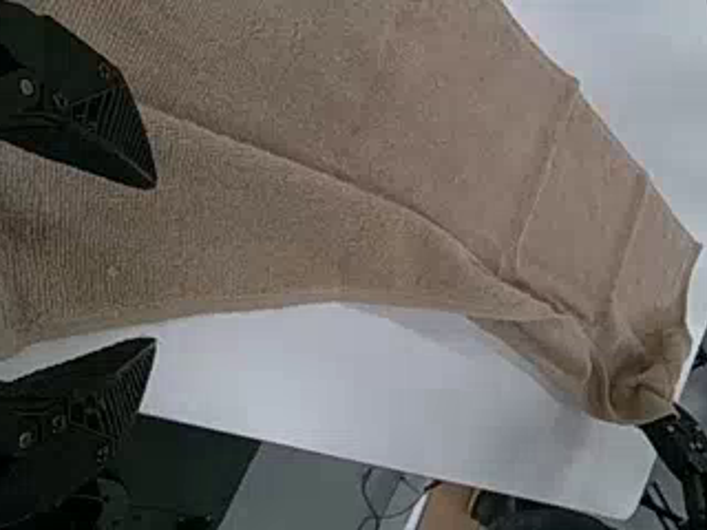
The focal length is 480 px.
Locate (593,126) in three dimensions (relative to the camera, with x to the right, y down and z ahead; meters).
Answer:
(0.225, -0.130, 0.461)

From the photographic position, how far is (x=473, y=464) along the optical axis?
0.446 meters

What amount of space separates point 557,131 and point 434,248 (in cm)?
18.2

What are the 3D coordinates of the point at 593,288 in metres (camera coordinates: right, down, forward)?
(0.254, 0.025, 0.522)

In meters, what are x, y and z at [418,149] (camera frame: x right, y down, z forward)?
(0.044, -0.080, 0.333)

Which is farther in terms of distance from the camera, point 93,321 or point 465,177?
point 465,177

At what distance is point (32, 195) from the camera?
0.638 ft

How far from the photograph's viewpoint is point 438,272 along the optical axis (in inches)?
13.58

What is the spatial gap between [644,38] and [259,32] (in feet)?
1.438

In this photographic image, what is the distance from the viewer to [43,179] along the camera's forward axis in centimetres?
19.6

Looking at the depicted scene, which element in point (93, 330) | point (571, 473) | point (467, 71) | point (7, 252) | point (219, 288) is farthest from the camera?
point (571, 473)

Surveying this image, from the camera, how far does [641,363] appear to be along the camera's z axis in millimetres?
597

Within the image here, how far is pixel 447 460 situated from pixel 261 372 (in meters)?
0.217

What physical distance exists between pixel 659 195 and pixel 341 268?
0.468 meters

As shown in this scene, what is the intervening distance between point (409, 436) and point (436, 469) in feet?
0.182

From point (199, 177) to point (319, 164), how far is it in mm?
75

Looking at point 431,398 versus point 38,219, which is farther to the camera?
point 431,398

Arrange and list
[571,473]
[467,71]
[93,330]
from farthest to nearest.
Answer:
[571,473] > [467,71] > [93,330]

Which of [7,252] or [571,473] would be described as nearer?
[7,252]

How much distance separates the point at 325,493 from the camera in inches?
54.58

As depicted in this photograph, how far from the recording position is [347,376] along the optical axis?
0.330 meters

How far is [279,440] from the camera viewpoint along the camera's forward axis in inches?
11.85

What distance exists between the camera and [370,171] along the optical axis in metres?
0.309
